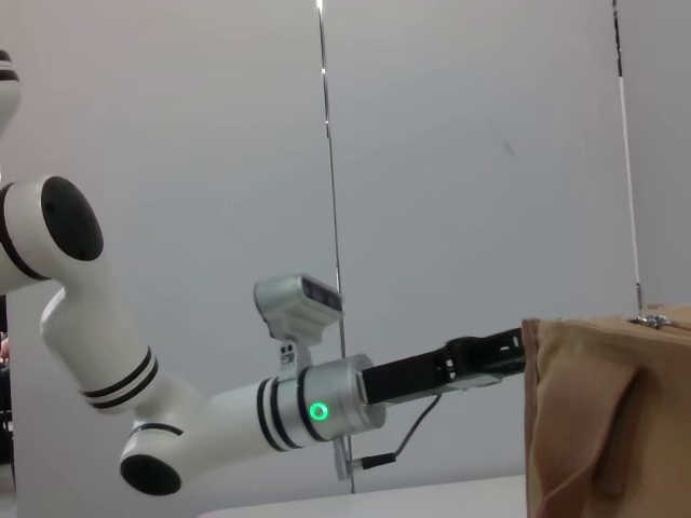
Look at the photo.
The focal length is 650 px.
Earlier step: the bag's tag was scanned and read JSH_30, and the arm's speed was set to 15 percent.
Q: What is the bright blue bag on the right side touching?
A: The bag is tan, not blue.
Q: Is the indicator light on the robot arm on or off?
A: It is on.
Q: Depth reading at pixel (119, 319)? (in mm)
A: About 506 millimeters from the camera.
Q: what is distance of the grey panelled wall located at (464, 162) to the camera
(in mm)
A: Approximately 867 millimeters.
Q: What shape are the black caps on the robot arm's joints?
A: The black caps look round or oval.
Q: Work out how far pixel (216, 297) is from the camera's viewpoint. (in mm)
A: It's about 837 millimeters away.
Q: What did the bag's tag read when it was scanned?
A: The bag's tag read JSH_30.
